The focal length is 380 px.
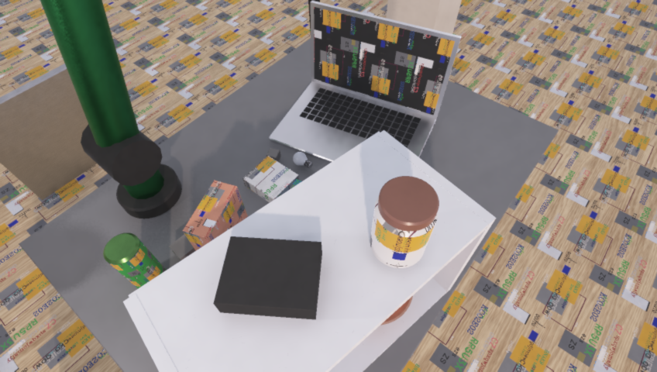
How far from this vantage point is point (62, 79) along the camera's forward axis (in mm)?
1515

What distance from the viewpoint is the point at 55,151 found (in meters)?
1.640

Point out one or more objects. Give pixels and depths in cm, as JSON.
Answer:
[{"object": "jar", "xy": [404, 221], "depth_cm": 36.2}, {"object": "can", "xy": [132, 259], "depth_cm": 57.7}, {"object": "box", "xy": [270, 277], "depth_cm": 40.4}, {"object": "bulb", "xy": [301, 160], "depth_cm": 81.7}]

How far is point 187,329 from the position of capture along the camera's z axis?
40.4cm

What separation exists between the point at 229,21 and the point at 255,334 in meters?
2.520

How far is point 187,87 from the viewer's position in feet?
7.018

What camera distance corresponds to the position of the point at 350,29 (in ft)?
2.747

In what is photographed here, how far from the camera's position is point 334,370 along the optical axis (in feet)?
1.918

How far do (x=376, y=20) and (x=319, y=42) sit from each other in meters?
0.154

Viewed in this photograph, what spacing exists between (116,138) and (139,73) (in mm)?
1853

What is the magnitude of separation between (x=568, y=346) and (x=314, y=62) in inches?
49.53

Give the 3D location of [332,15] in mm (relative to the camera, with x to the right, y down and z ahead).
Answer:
(9, -369, 832)

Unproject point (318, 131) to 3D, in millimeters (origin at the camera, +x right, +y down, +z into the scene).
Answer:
(-22, -125, 882)

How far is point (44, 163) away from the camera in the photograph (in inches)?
64.22

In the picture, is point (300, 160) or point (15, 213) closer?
point (300, 160)

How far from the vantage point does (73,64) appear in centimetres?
53.5

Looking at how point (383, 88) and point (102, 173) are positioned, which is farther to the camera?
point (102, 173)

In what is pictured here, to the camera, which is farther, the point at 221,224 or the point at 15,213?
the point at 15,213
